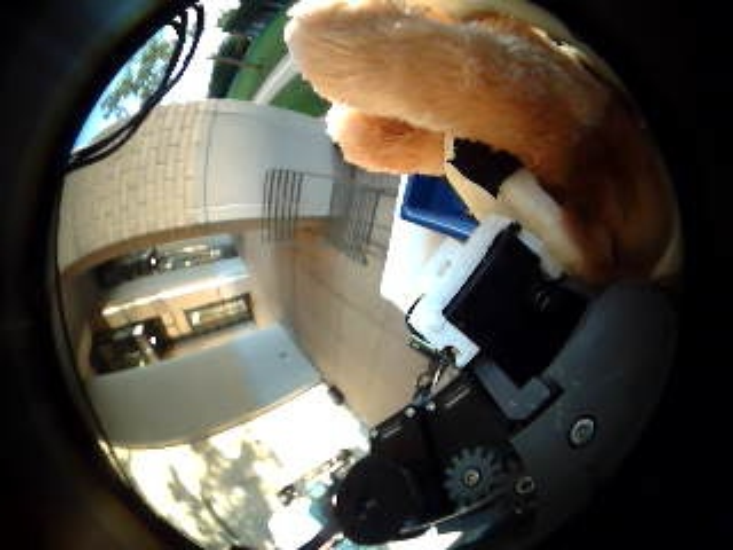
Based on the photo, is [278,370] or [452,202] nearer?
[452,202]

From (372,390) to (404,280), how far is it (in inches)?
82.40

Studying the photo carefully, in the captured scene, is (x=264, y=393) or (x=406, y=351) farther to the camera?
(x=264, y=393)

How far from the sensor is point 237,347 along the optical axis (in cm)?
307.3

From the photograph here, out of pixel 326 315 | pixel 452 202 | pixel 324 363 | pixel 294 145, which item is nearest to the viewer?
pixel 452 202

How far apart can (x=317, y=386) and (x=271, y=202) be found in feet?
10.19

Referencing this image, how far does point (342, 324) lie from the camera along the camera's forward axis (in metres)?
2.02

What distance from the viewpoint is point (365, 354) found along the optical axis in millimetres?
1825

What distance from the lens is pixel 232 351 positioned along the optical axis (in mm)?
2929

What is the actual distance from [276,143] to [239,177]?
1.138 feet

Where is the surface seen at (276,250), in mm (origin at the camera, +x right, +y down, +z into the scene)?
(-1764, -388, 3201)

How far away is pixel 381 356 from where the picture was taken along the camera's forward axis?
165.4cm

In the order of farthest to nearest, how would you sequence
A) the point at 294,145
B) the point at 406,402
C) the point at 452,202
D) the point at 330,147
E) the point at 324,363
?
the point at 324,363 → the point at 406,402 → the point at 330,147 → the point at 294,145 → the point at 452,202

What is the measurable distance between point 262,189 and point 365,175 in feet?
2.74

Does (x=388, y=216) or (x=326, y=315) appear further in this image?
(x=326, y=315)

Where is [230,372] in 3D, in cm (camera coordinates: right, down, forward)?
(-261.7, 199.5, 247.7)

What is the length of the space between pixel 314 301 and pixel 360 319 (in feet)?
3.08

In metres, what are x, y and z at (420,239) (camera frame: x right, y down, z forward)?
(0.125, -0.069, 0.370)

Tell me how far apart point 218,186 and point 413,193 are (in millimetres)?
1183

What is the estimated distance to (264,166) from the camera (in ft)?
3.10

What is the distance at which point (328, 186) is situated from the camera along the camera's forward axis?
4.377 ft

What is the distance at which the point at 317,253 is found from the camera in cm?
212.5

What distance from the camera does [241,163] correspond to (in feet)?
2.75
